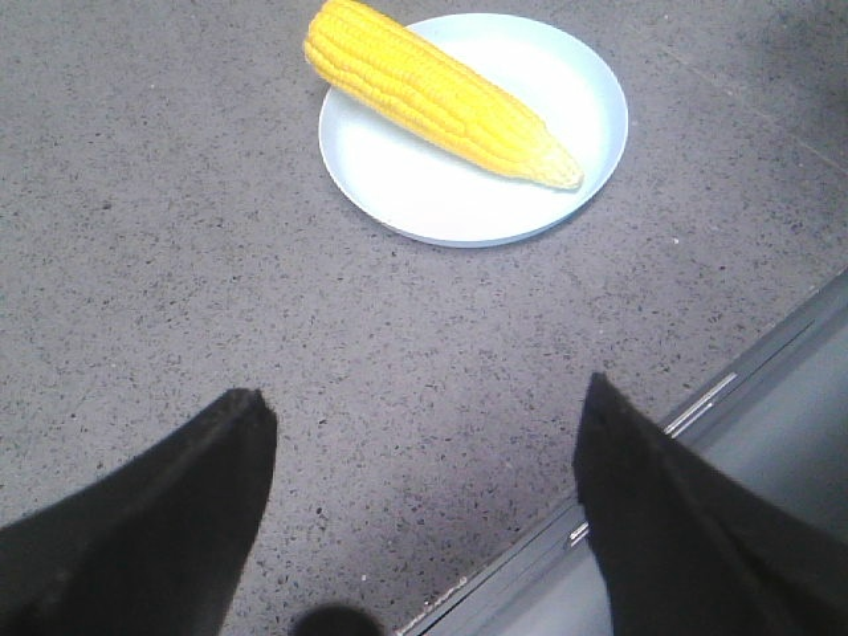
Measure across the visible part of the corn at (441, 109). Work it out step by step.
True size ≈ 4.6 cm
Edges: (424, 139), (467, 67)
Apparent size = √((467 - 424)² + (139 - 67)²) = 84 px
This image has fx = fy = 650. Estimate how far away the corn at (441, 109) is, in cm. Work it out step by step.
Depth = focal length × true size / apparent size = 650 × 4.6 / 84 = 35.6 cm
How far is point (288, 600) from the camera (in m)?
0.280
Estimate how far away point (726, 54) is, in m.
0.426
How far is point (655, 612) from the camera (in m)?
0.087
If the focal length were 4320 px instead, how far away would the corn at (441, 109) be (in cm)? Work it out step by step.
Depth = focal length × true size / apparent size = 4320 × 4.6 / 84 = 236.6 cm
